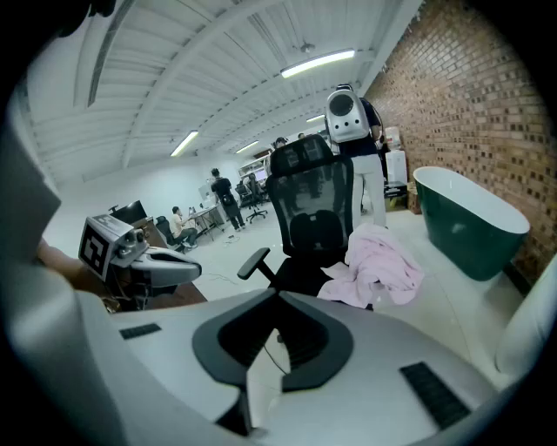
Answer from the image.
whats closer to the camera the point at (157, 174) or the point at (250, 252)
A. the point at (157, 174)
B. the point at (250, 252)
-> B
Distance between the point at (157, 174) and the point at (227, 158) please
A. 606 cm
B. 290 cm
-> B
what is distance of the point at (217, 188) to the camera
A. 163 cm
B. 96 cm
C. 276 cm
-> C
